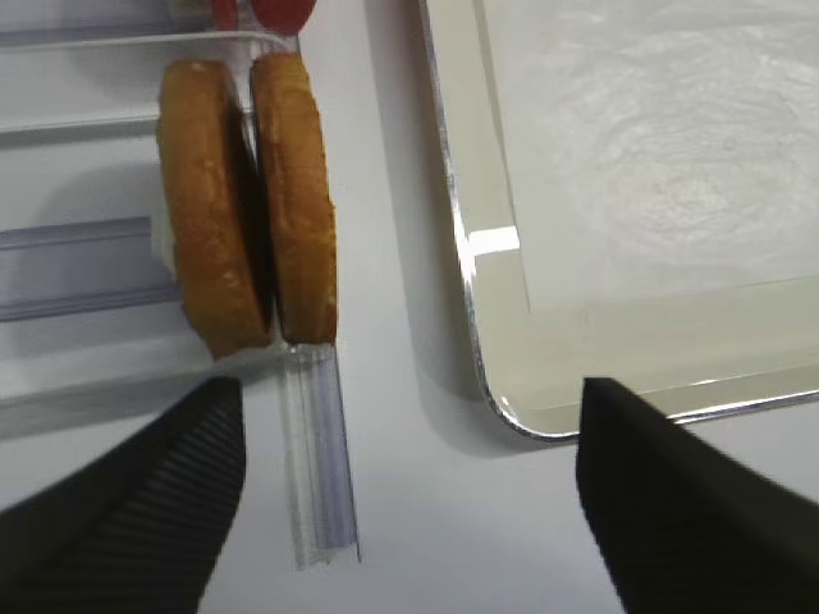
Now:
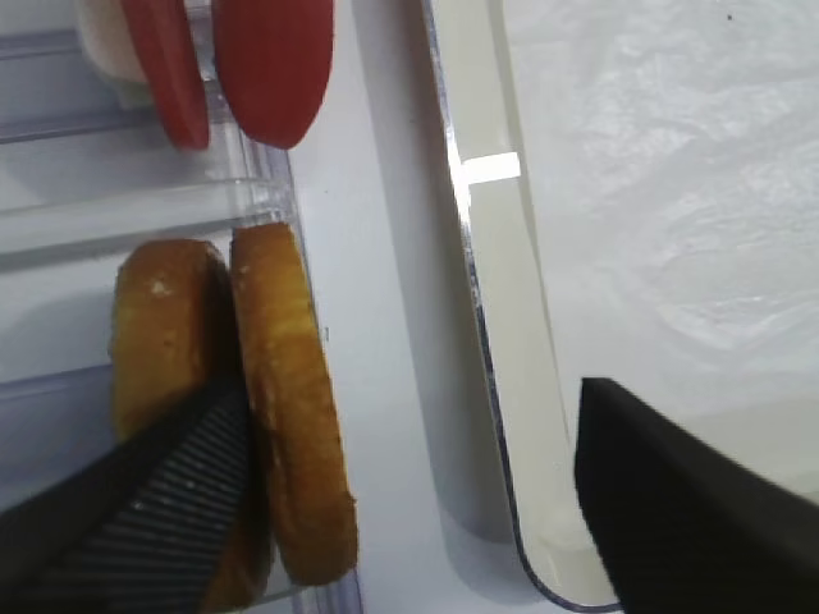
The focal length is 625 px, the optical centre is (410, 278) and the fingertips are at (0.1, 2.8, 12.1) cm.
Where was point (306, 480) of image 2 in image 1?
[298, 180]
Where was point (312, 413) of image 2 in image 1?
[305, 132]
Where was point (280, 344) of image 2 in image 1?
[284, 91]
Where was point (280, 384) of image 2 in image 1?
[283, 113]
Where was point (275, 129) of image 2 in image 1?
[286, 16]
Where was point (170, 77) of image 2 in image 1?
out of view
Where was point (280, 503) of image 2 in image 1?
[278, 201]
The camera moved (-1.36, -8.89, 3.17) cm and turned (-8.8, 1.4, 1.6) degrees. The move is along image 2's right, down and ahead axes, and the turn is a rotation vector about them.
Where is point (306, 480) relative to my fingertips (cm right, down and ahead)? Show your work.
In image 1: (298, 180)
Lens distortion: small
With the camera's turn undone = (298, 180) rotated by (8.8, -1.4, -1.6) degrees = (274, 81)
Shift in y = 81 - 480 = -399 px
Pixels from centre = 81 - 278 = -197 px
Depth = (focal length * move down - pixels from centre * move ahead) / shift = (625 * (-8.89) - (-197) * 3.17) / (-399) = (-5556.25 - (-624.49)) / (-399) = -4931.76 / (-399) = 12.4 cm
Right of the camera = (x - centre x) * depth / focal length = (306 - 410) * 12.4 / 625 = -2.1 cm
Down from the camera = (y - centre y) * depth / focal length = (480 - 278) * 12.4 / 625 = 4.0 cm
Offset = (right, down, depth) - fingertips = (-2.1, 4.0, 12.4) - (0.1, 2.8, 12.1) = (-2.2, 1.2, 0.3) cm
Between the fingers? maybe
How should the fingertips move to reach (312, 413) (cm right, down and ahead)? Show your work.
In image 1: (305, 132)
Lens distortion: small
With the camera's turn undone = (305, 132) rotated by (8.8, -1.4, -1.6) degrees = (278, 29)
Shift in y = 29 - 413 = -384 px
Pixels from centre = 29 - 278 = -249 px
Depth = (focal length * move down - pixels from centre * move ahead) / shift = (625 * (-8.89) - (-249) * 3.17) / (-384) = (-5556.25 - (-789.33)) / (-384) = -4766.92 / (-384) = 12.4 cm
Right of the camera = (x - centre x) * depth / focal length = (312 - 410) * 12.4 / 625 = -1.9 cm
Down from the camera = (y - centre y) * depth / focal length = (413 - 278) * 12.4 / 625 = 2.7 cm
Offset = (right, down, depth) - fingertips = (-1.9, 2.7, 12.4) - (0.1, 2.8, 12.1) = (-2.0, -0.1, 0.3) cm
Between the fingers? maybe
